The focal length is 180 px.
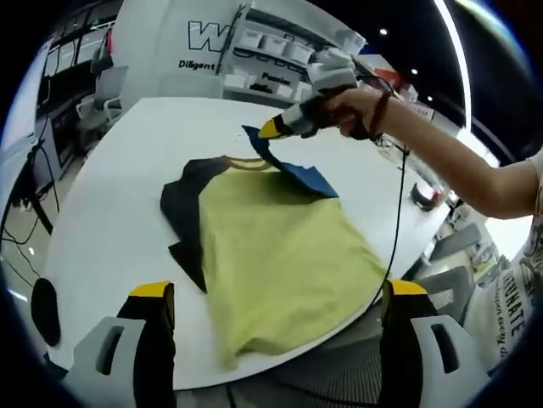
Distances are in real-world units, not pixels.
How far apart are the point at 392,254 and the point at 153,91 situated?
2.764m

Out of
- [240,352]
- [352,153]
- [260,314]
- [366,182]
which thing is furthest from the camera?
[352,153]

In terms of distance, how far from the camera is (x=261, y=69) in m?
2.173

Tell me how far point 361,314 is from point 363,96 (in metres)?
0.321

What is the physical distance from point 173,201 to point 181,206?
0.058 ft

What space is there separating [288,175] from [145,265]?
365mm

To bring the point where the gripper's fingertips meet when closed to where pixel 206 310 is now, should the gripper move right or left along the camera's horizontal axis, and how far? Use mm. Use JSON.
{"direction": "left", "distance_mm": 81}

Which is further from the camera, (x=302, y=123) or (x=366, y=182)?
(x=366, y=182)

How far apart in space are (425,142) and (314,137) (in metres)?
0.721

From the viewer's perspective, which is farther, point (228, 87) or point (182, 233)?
point (228, 87)

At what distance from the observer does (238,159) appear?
0.444m

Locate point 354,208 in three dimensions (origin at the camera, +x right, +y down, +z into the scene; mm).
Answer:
(212, 13, 456)

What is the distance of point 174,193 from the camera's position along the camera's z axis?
0.888ft

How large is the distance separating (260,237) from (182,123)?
51.4 cm

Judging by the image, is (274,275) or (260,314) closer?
(260,314)

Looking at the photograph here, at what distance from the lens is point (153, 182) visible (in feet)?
0.974

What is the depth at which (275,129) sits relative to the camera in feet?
0.860

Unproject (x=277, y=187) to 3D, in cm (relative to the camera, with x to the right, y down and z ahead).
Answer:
(0.2, -3.7, 40.0)

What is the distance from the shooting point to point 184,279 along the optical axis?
197mm

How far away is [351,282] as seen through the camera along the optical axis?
0.889 feet

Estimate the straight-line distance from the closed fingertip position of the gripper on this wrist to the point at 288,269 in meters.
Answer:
0.143

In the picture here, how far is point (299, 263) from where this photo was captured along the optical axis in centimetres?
27.1

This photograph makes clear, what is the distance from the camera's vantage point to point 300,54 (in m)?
1.657

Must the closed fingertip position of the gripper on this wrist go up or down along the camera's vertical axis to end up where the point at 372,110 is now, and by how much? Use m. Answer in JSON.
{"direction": "up", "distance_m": 0.166}

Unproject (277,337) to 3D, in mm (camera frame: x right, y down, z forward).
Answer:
(1, 155, 169)

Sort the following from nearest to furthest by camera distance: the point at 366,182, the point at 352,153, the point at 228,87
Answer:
the point at 366,182 < the point at 352,153 < the point at 228,87

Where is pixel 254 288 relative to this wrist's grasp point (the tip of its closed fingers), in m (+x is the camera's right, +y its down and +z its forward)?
(-0.026, 0.060, 0.093)
